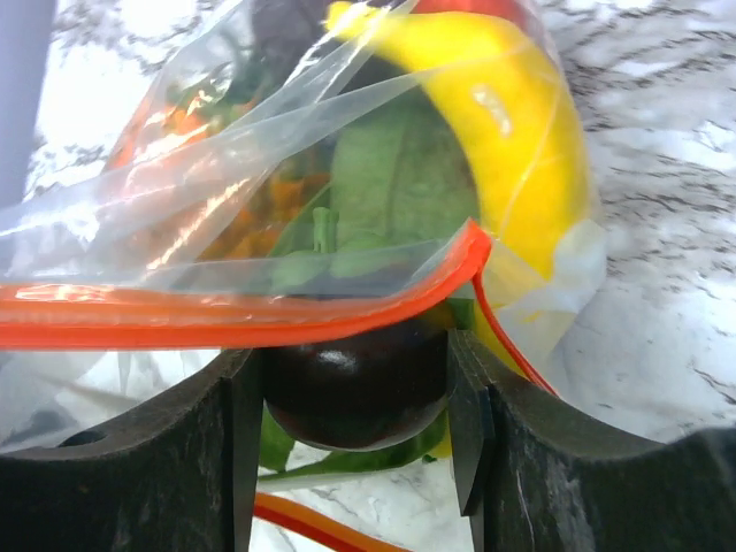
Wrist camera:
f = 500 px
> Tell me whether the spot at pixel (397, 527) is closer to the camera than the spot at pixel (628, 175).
No
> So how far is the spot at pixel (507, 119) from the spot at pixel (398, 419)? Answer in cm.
Approximately 8.6 cm
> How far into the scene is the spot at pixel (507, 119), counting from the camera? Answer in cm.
Approximately 13.6 cm
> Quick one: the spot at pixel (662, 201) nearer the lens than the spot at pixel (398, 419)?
No
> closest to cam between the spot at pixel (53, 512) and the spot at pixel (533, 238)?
The spot at pixel (53, 512)
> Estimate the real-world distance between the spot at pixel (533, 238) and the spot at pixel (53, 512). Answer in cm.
Approximately 12.5 cm
